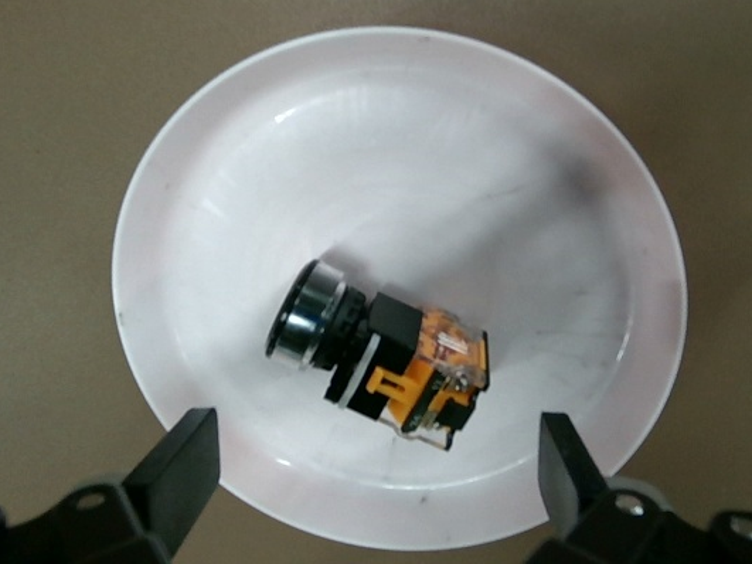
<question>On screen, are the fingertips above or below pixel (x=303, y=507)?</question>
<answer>above</answer>
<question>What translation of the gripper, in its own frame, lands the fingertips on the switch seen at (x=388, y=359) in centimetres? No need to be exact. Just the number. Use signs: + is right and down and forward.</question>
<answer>(0, -2, 0)</answer>
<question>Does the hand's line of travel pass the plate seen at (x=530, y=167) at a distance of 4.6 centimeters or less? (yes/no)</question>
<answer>no</answer>
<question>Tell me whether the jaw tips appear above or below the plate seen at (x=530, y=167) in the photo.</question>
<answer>below</answer>
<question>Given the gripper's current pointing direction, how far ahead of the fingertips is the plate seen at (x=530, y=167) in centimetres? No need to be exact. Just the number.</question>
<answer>2</answer>
